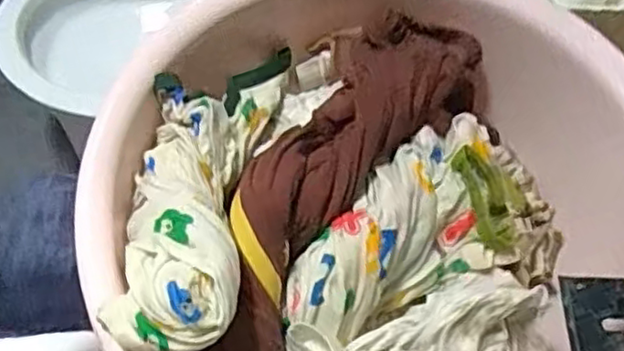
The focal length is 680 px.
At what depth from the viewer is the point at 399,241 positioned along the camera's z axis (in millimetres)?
448

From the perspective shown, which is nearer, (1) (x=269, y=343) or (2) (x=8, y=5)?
(1) (x=269, y=343)

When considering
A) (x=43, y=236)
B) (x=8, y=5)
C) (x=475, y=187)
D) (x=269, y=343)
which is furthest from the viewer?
(x=8, y=5)

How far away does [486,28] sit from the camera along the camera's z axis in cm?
52.7

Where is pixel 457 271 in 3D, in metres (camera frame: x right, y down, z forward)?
(0.095, 0.065, 0.472)

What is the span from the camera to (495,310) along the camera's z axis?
43.6 centimetres

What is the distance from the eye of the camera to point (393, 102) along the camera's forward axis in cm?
47.9

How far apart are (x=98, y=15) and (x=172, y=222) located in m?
0.95

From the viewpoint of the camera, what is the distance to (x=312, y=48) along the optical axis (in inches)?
21.18

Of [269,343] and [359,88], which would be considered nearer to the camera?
[269,343]

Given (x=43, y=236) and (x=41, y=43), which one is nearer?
(x=43, y=236)

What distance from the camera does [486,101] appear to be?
558 mm

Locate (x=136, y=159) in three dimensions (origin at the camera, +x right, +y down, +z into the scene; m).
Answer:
(-0.119, -0.011, 0.450)

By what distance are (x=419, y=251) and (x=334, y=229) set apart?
63 mm

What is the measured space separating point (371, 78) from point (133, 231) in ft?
0.64

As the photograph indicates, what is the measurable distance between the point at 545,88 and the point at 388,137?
0.14 meters

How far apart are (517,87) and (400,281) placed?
0.609 ft

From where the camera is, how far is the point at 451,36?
1.751 feet

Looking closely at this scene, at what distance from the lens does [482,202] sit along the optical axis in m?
0.47

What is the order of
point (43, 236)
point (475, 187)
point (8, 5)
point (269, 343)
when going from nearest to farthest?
point (269, 343), point (475, 187), point (43, 236), point (8, 5)

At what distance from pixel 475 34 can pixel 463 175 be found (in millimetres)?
125

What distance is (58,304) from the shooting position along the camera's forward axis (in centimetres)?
51.4

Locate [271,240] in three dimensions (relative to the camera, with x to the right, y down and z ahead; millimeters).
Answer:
(-26, 41, 429)
